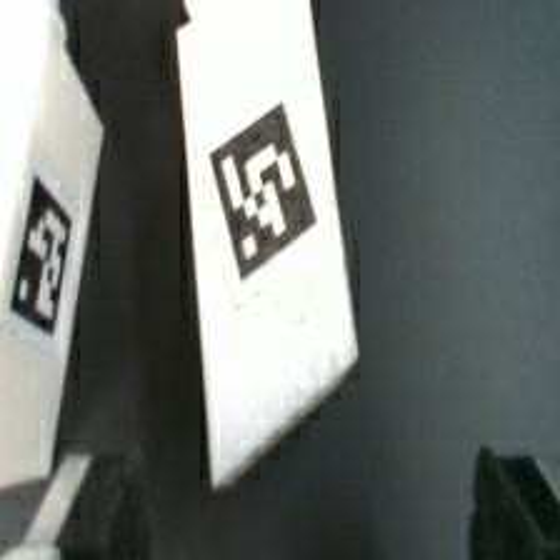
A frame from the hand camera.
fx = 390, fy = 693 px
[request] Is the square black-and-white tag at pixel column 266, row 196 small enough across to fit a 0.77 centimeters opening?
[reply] No
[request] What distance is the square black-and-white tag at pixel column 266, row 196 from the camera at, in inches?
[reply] Around 3.7 inches.
